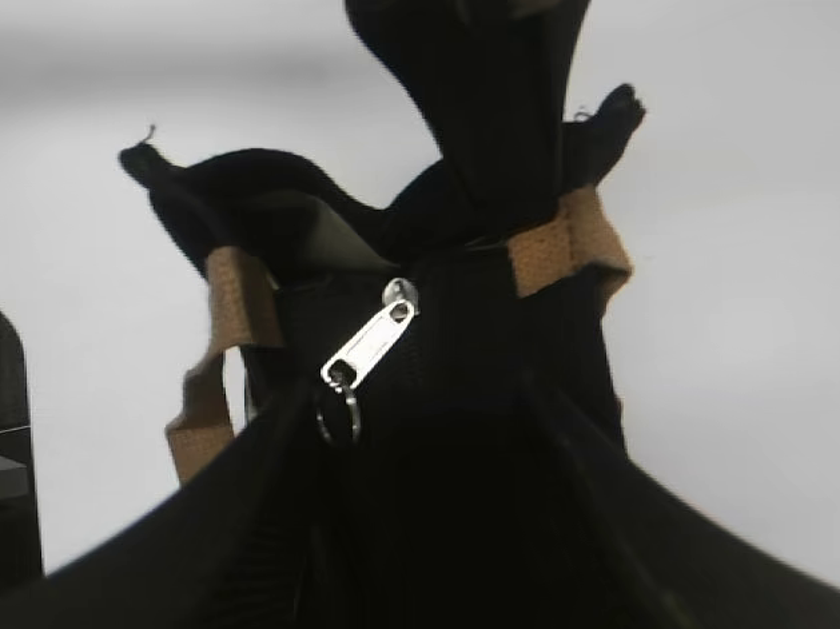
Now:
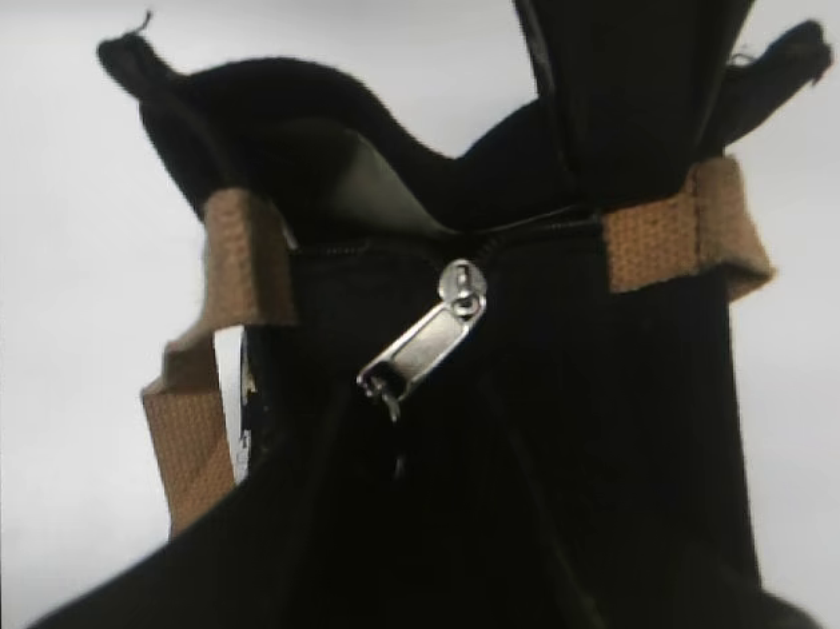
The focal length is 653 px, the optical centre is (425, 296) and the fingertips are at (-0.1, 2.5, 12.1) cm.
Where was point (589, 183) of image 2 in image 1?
[488, 216]
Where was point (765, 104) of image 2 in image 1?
[609, 149]
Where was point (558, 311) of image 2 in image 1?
[479, 310]
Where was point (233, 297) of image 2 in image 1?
[231, 325]
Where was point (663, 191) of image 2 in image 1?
[544, 217]
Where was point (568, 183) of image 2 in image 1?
[474, 217]
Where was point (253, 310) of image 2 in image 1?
[247, 333]
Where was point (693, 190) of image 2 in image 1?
[566, 214]
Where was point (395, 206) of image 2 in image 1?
[352, 251]
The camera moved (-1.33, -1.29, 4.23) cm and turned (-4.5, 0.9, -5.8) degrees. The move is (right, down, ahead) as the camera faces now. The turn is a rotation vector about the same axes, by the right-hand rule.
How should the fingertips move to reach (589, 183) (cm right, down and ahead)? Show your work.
In image 1: (488, 216)
Lens distortion: small
Corrected for the turn = (488, 216) rotated by (4.5, -0.9, 5.8) degrees = (489, 170)
Disparity in x = 489 - 589 = -100 px
Pixels from centre = 489 - 425 = 64 px
Depth = (focal length · move right - pixels from centre · move ahead) / disparity = (653 · (-1.33) - 64 · 4.23) / (-100) = (-868.49 - 270.72) / (-100) = -1139.21 / (-100) = 11.4 cm
Right of the camera = (x - centre x) · depth / focal length = (589 - 425) · 11.4 / 653 = 2.9 cm
Down from the camera = (y - centre y) · depth / focal length = (183 - 296) · 11.4 / 653 = -2.0 cm
From the fingertips = (right, down, depth) - fingertips = (2.9, -2.0, 11.4) - (-0.1, 2.5, 12.1) = (3.0, -4.5, -0.7) cm
Would closing now pinch that exact spot? no
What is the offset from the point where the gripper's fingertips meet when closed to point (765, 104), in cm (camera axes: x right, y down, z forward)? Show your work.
In image 1: (609, 149)
Lens distortion: small
Corrected for the turn = (609, 149) rotated by (4.5, -0.9, 5.8) degrees = (618, 114)
Disparity in x = 618 - 765 = -147 px
Pixels from centre = 618 - 425 = 193 px
Depth = (focal length · move right - pixels from centre · move ahead) / disparity = (653 · (-1.33) - 193 · 4.23) / (-147) = (-868.49 - 816.39) / (-147) = -1684.88 / (-147) = 11.5 cm
Right of the camera = (x - centre x) · depth / focal length = (765 - 425) · 11.5 / 653 = 6.0 cm
Down from the camera = (y - centre y) · depth / focal length = (104 - 296) · 11.5 / 653 = -3.4 cm
From the fingertips = (right, down, depth) - fingertips = (6.0, -3.4, 11.5) - (-0.1, 2.5, 12.1) = (6.1, -5.9, -0.6) cm
Would closing now pinch that exact spot? no
